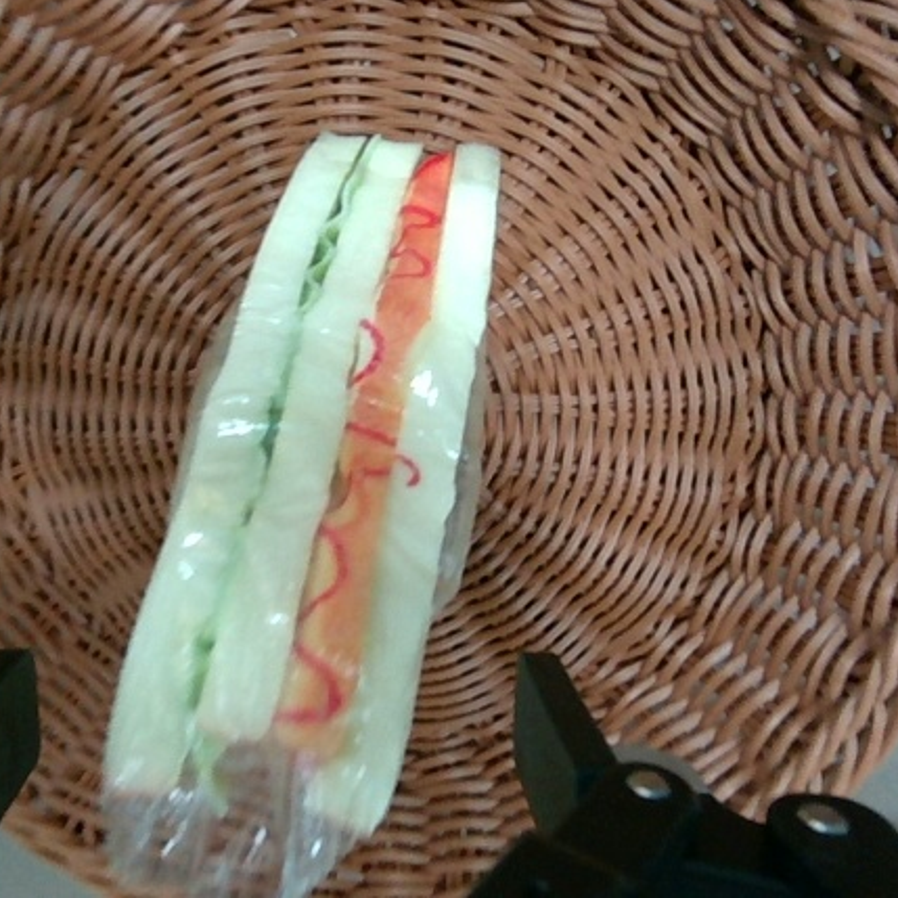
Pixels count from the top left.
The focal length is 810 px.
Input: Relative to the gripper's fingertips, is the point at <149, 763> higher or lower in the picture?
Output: lower
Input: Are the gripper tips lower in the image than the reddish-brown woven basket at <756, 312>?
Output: yes
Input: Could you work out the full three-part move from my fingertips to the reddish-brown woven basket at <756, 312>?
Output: 12.4 cm to the right, 6.8 cm up, 6.6 cm forward
